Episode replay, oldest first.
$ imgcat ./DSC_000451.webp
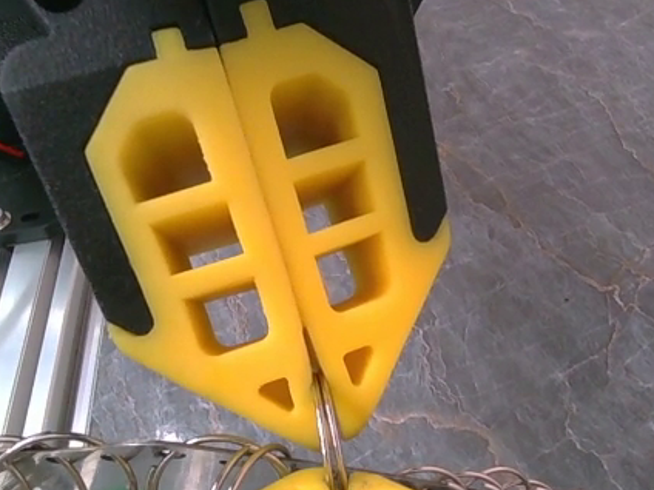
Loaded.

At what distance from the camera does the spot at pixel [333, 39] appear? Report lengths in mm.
83
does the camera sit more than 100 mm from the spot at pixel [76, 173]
No.
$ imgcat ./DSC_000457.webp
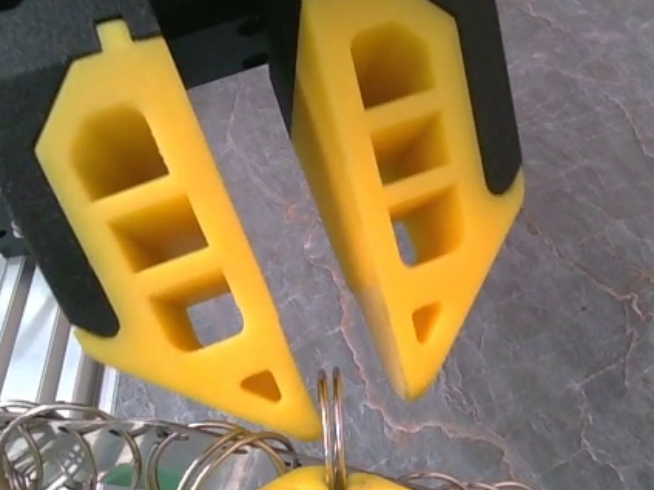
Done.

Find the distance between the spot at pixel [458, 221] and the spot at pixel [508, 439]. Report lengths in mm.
174
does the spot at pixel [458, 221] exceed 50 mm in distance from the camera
Yes.
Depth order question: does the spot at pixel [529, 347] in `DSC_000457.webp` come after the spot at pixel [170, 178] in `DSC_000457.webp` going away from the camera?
Yes.
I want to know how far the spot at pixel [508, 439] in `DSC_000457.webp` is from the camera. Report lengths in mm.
236
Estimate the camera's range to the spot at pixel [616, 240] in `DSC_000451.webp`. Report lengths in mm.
288
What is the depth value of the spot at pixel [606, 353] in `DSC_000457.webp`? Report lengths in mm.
252
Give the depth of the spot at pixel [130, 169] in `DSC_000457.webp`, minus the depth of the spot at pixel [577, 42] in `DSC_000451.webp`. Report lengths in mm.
-306
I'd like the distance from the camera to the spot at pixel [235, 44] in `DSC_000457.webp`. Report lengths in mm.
125
